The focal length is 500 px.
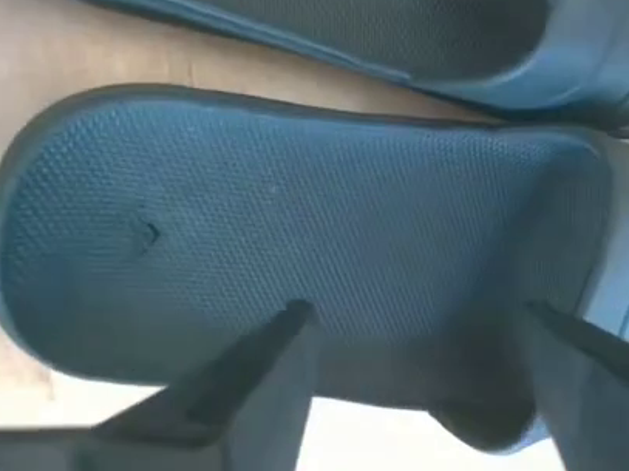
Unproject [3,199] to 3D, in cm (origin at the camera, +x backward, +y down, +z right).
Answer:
(-10.6, -0.7, -6.0)

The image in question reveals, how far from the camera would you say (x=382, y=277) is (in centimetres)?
14.7

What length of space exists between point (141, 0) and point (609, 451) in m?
0.128

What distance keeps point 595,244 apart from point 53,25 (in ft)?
0.480

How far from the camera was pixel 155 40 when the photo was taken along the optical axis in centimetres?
14.2

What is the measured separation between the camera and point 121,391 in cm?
16.4

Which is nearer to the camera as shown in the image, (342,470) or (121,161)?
(121,161)

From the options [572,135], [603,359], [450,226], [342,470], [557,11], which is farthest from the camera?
[342,470]

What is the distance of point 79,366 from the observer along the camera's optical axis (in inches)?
4.90

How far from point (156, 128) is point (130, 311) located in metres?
0.045

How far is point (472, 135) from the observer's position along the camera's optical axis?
0.437 feet

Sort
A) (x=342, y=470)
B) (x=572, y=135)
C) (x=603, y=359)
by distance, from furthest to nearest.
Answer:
(x=342, y=470) > (x=572, y=135) > (x=603, y=359)

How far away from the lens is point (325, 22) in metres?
0.137

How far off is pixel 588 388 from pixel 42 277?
0.111 meters

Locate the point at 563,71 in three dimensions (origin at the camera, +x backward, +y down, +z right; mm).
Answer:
(-110, -38, 58)

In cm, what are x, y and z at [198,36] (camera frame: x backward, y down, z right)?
(-14.4, -5.5, -3.1)

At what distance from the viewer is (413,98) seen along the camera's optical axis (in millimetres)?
160

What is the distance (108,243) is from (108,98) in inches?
1.31

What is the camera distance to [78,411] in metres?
0.162

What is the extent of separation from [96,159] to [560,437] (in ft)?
0.356

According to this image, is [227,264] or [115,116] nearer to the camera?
[115,116]

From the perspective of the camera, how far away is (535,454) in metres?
0.211

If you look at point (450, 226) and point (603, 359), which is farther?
point (450, 226)
